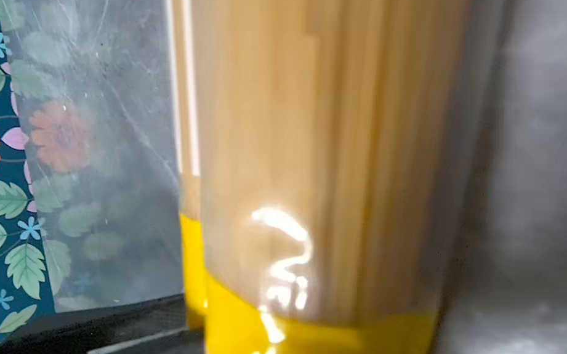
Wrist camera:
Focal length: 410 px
Input: Depth-wise, the point at (500, 202) or the point at (141, 131): which comes first? Format: JSON
Output: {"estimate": "point at (500, 202)"}
Input: Depth-wise, the point at (487, 175) or the point at (162, 223): which comes first? Format: JSON
Output: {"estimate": "point at (487, 175)"}
Input: How far does the point at (522, 329) lie from the point of view of this shot, in millimetres? Format: JSON
Output: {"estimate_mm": 63}
Input: How far would I have to move to get from the point at (209, 345) to the point at (500, 202) in a straight line, in millimetres? Format: JSON
Output: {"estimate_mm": 56}
Input: depth of the point at (209, 345)
Give it in millimetres. Format: JSON
Output: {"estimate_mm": 76}
Input: What's the length of the vector from the point at (559, 317) to the point at (162, 223), in millimetres? Format: JSON
Output: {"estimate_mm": 157}
Input: How far does the point at (522, 329) sit from the point at (141, 131), in millimetres? Format: JSON
Output: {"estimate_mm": 170}
